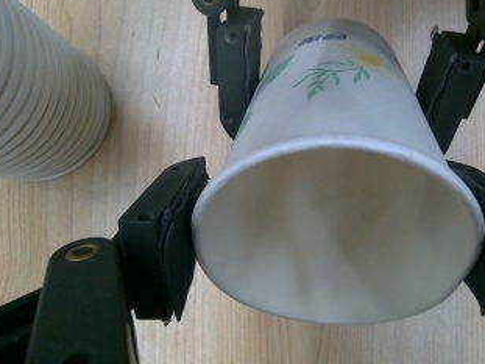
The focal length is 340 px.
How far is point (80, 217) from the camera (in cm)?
16.8
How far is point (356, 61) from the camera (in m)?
0.08
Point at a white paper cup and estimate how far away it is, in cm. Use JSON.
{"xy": [314, 246], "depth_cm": 9.2}
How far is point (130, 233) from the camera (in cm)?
6.7
